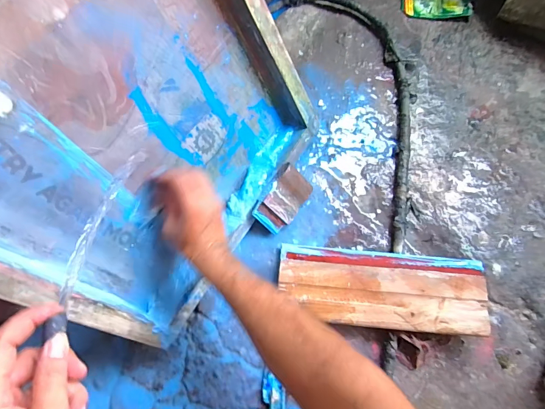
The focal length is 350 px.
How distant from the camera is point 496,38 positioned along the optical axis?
0.759 meters

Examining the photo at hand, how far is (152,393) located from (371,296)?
0.376m

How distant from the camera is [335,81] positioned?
2.338 feet

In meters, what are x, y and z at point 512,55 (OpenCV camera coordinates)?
(0.527, -0.329, 0.750)

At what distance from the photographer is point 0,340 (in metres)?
0.251

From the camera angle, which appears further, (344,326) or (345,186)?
(345,186)

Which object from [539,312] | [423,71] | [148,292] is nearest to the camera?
[148,292]

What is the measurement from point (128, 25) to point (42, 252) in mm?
272

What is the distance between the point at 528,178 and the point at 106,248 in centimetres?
75.1

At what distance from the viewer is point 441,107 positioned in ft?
2.293

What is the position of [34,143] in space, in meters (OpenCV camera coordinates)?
(-0.244, -0.062, 0.351)

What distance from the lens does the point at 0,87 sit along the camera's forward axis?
1.028 ft

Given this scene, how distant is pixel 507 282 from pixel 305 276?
1.194ft

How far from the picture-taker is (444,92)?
70.6 cm

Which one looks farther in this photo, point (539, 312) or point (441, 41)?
point (441, 41)

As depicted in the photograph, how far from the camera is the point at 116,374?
0.559 meters

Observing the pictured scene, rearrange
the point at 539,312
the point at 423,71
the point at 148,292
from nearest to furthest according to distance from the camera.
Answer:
1. the point at 148,292
2. the point at 539,312
3. the point at 423,71

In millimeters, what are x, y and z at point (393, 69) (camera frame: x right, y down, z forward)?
(254, -284, 715)

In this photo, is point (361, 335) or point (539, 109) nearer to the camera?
point (361, 335)

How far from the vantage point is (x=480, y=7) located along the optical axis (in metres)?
0.804

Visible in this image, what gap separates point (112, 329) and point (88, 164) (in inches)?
8.38

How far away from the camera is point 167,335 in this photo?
524mm

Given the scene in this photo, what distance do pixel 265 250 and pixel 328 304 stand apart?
13.5 cm
